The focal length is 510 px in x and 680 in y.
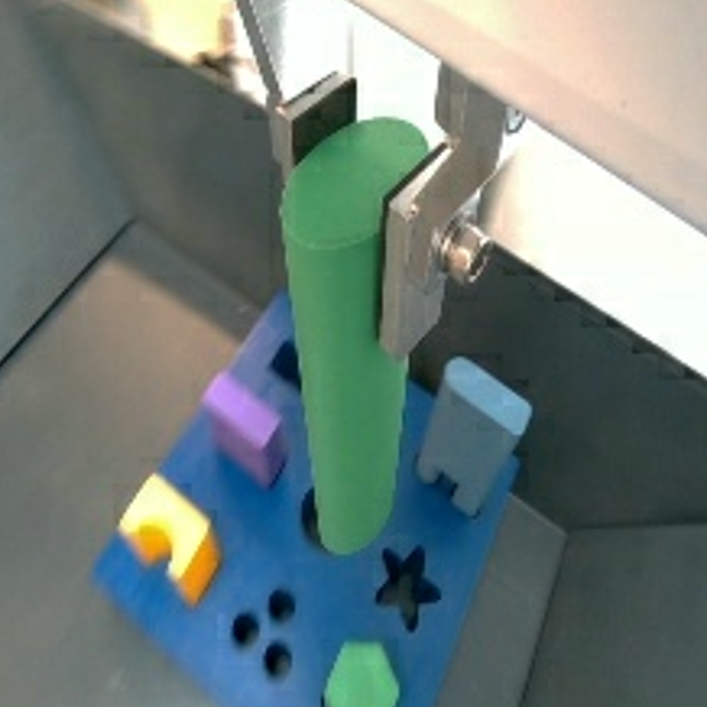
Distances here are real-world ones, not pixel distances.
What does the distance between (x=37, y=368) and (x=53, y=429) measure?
0.181 ft

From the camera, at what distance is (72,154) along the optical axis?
1.646 ft

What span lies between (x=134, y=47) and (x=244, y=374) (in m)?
0.235

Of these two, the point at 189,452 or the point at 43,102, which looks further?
the point at 43,102

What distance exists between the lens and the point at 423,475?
0.384m

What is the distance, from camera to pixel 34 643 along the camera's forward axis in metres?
0.359

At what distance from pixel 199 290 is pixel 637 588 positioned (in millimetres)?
426

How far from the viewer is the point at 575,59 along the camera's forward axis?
0.227 ft

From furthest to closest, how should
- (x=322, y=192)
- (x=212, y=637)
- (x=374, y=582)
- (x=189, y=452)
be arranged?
(x=189, y=452), (x=374, y=582), (x=212, y=637), (x=322, y=192)

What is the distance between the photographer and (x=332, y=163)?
5.30 inches

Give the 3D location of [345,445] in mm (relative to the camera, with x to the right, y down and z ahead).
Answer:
(-3, 23, 170)

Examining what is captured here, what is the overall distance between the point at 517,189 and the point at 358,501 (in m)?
0.313

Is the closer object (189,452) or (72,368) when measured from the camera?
(189,452)

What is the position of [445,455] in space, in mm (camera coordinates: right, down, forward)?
(64, 54, 352)

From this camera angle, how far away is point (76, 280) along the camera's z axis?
1.641 feet

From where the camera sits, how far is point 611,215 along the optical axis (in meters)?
0.431

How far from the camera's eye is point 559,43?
7.0 centimetres

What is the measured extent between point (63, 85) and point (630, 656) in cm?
61.7

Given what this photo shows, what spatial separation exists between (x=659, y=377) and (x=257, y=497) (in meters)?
0.284

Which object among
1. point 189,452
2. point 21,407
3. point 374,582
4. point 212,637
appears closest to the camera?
point 212,637

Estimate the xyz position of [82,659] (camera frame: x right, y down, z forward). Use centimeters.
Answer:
(-20.0, 17.0, 35.7)

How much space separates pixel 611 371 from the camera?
0.355 meters

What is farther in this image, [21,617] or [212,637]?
[21,617]
